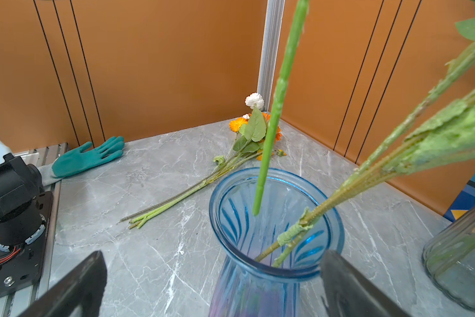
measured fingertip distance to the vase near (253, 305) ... 12 cm.
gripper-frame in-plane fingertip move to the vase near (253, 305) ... Right: 3 cm; down: 11 cm.
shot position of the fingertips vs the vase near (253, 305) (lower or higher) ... Higher.
